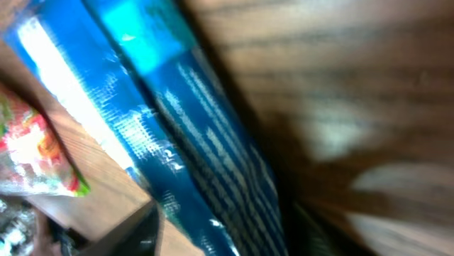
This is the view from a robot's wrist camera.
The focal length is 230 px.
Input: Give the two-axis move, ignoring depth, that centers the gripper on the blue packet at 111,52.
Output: Slide 1.1 inches to the left and 2.5 inches up.
